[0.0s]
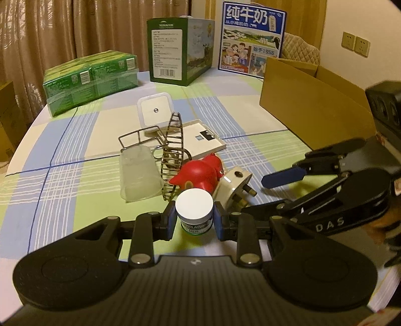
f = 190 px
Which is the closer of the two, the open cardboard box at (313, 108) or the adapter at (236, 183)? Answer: The adapter is nearer.
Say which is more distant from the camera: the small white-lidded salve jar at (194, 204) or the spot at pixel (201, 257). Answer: Farther: the small white-lidded salve jar at (194, 204)
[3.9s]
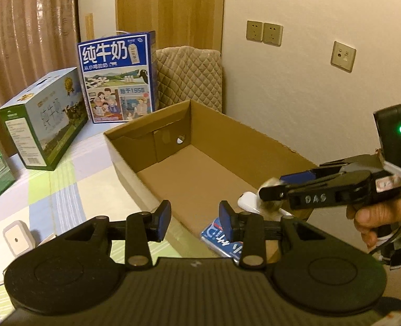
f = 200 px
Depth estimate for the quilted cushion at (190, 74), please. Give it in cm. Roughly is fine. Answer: The depth is 72 centimetres.
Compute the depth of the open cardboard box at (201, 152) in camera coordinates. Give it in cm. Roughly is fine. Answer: Looks like 49 centimetres.
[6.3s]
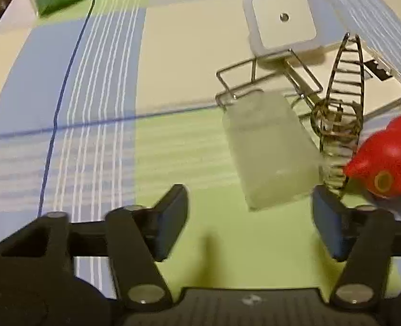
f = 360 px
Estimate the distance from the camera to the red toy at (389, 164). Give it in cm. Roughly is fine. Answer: Looks like 19 centimetres.
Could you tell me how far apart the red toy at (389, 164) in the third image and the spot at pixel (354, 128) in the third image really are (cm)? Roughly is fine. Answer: Roughly 6 centimetres.
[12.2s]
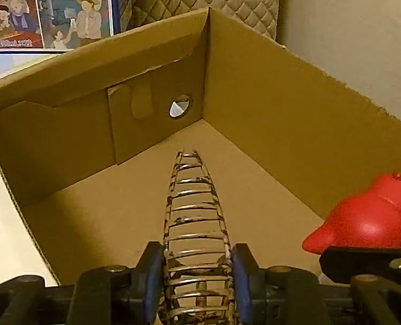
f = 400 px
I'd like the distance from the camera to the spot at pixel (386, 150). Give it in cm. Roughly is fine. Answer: It's 25 centimetres away.
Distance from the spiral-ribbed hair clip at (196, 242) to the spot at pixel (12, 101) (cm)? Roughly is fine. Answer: It comes to 18 centimetres.
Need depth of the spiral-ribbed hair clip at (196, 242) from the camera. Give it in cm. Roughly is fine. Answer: It's roughly 14 centimetres from the lens.
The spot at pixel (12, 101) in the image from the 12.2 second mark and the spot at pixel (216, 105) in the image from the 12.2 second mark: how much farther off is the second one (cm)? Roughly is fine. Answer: Roughly 13 centimetres farther from the camera.
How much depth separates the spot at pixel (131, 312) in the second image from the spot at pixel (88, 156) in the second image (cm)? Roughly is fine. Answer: Approximately 43 centimetres.
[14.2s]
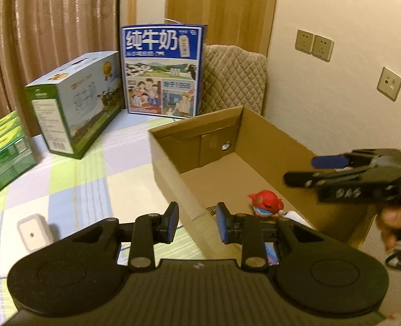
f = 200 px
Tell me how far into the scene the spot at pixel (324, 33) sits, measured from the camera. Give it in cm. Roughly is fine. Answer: About 50 centimetres from the camera.
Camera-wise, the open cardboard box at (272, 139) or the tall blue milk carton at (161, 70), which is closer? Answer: The open cardboard box sits closer.
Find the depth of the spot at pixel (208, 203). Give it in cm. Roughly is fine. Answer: Maybe 36 centimetres.
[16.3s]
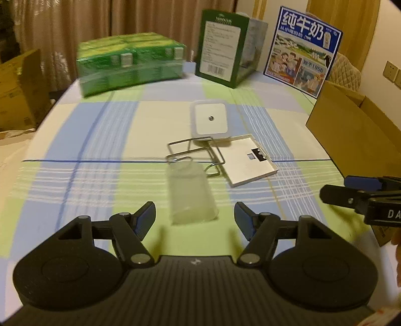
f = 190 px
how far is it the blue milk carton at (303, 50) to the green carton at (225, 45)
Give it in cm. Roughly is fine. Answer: They're about 30 centimetres apart.
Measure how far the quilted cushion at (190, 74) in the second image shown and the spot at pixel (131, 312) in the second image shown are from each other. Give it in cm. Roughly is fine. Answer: About 79 centimetres apart.
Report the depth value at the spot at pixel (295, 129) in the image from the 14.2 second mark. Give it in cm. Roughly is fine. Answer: It's roughly 80 centimetres from the lens.
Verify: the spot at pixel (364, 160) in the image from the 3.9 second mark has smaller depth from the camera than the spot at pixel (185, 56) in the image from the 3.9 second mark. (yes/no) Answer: Yes
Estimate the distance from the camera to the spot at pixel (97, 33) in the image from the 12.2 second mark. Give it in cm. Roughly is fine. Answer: The depth is 47 centimetres.
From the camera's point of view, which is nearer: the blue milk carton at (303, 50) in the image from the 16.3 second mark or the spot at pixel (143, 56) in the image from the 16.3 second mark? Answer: Should be the spot at pixel (143, 56) in the image from the 16.3 second mark.
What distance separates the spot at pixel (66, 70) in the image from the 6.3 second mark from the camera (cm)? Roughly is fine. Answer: 32 centimetres from the camera.
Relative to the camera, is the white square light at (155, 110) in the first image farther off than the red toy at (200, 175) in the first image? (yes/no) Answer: Yes
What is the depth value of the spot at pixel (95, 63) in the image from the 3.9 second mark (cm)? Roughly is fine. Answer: Approximately 45 centimetres.
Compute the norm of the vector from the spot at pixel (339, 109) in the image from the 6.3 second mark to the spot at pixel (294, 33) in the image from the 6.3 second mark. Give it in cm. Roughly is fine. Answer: The distance is about 8 centimetres.
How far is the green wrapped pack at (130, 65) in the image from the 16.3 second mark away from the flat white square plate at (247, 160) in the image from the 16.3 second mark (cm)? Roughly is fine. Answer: approx 32 centimetres
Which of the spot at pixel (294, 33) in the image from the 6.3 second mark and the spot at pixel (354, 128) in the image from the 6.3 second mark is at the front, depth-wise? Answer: The spot at pixel (354, 128) in the image from the 6.3 second mark sits closer.
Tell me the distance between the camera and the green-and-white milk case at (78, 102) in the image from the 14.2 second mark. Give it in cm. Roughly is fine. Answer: I'd say 36 centimetres.
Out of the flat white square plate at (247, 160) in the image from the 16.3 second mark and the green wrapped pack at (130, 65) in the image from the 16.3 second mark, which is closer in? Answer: Should be the flat white square plate.
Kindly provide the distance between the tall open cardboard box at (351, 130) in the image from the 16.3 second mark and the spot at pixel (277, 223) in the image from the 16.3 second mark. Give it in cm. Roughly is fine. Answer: The distance is about 32 centimetres.
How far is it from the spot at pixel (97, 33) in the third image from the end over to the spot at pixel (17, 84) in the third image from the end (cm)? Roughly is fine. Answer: Somewhere around 25 centimetres.
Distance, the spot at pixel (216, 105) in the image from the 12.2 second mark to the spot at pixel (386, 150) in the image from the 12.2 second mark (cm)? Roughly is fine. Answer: approx 18 centimetres
